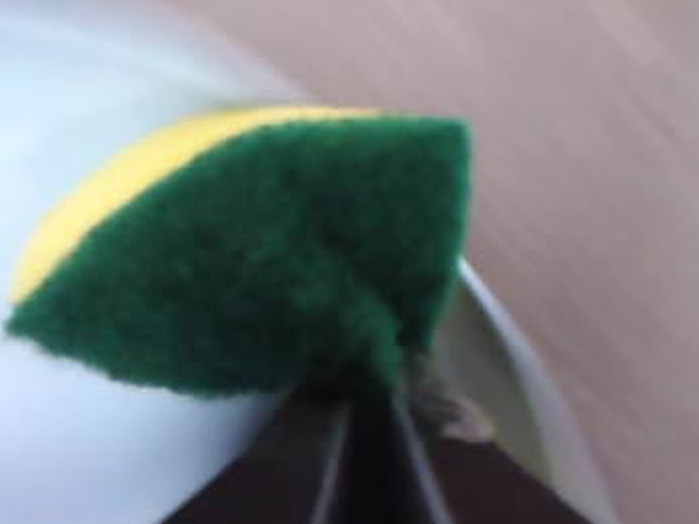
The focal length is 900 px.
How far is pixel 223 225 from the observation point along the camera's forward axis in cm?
11.9

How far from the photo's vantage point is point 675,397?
11.89 inches

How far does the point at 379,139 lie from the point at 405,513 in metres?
0.047

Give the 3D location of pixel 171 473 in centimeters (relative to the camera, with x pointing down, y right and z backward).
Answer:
(5.9, -5.0, -26.0)

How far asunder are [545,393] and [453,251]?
18.1 cm

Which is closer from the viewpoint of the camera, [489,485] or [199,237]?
[489,485]

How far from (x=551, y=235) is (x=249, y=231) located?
0.213 meters

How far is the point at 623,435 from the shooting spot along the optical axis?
11.61 inches

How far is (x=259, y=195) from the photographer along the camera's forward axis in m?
0.118

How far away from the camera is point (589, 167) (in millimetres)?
325

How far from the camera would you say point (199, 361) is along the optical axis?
0.435 feet

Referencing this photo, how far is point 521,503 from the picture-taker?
0.294ft

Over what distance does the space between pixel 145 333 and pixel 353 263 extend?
1.31 inches

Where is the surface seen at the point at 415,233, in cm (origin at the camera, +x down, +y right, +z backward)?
(-0.4, 0.9, -12.2)

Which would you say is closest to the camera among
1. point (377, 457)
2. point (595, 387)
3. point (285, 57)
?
point (377, 457)

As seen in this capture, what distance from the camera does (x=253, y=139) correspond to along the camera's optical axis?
119 millimetres

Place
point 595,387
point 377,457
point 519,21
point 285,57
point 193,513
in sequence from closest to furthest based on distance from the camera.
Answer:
1. point 193,513
2. point 377,457
3. point 595,387
4. point 285,57
5. point 519,21

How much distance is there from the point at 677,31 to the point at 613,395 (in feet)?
0.502

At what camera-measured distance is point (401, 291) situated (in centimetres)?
12.5

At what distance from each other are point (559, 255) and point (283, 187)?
21.0 centimetres

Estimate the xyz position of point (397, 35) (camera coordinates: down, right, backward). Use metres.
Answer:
(-0.084, 0.018, -0.329)

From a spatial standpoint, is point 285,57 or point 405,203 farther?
point 285,57

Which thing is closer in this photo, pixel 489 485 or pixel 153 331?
pixel 489 485
